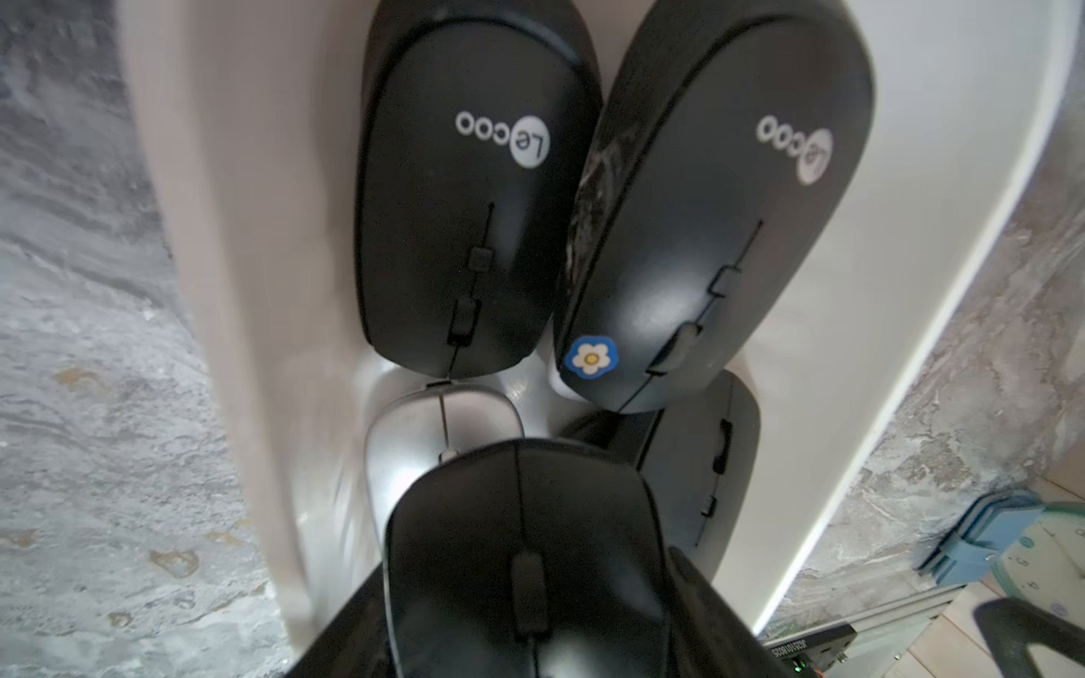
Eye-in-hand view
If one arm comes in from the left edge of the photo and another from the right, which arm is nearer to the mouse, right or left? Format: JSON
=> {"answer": "right"}
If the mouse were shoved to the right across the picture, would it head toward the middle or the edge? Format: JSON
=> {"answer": "the edge"}
